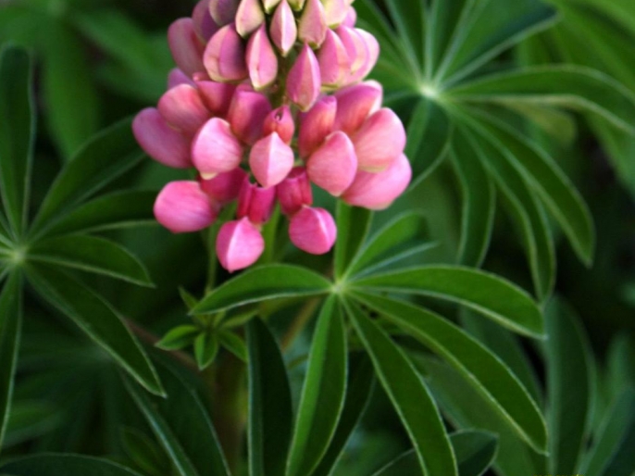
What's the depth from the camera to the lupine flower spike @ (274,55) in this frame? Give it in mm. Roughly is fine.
311 millimeters
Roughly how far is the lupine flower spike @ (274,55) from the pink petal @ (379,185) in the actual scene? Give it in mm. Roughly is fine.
39 millimeters
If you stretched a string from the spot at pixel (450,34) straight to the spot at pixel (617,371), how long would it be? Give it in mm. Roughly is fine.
150 millimeters
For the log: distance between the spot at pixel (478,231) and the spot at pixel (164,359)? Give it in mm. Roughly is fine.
87 millimeters
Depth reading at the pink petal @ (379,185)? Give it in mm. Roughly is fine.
318 millimeters
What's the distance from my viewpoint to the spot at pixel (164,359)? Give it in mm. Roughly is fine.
349 millimeters
